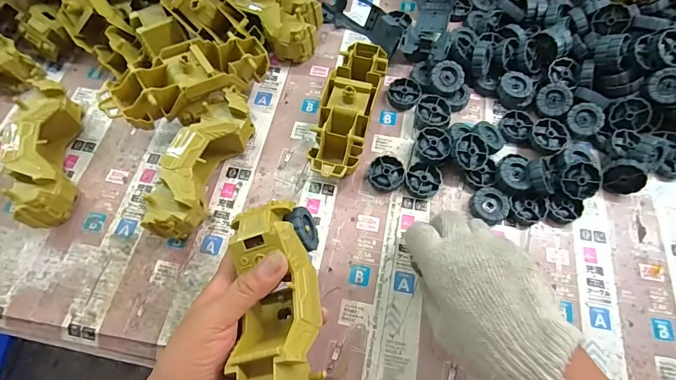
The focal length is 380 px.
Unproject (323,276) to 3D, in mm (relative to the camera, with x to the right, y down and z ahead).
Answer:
(-15, 86, 373)

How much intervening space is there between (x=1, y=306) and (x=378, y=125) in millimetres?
431

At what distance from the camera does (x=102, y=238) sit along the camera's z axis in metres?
0.40

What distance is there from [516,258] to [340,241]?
16.5 cm

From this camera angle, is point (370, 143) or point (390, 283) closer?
point (390, 283)

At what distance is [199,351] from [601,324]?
36.3 centimetres

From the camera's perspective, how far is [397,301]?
0.36m

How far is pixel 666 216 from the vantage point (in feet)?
1.35

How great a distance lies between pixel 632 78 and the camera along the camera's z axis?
428mm

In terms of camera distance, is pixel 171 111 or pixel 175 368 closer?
pixel 175 368

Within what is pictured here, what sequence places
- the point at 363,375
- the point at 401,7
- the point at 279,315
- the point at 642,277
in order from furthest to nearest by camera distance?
the point at 401,7 → the point at 642,277 → the point at 363,375 → the point at 279,315

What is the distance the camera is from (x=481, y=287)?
27.8 cm

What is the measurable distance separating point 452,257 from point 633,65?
0.34 m

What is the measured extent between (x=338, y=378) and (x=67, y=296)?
276mm

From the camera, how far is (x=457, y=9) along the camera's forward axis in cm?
51.6

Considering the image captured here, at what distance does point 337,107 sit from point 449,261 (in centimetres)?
20.1

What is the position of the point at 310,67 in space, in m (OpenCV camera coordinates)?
(-0.036, -0.158, 0.487)

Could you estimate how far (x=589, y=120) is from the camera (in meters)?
0.43

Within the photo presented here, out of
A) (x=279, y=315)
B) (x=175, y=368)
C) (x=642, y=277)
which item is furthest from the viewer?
(x=642, y=277)

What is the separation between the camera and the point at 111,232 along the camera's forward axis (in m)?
0.40

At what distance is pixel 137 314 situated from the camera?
363 mm

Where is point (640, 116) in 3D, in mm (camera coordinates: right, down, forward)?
(340, -83, 424)
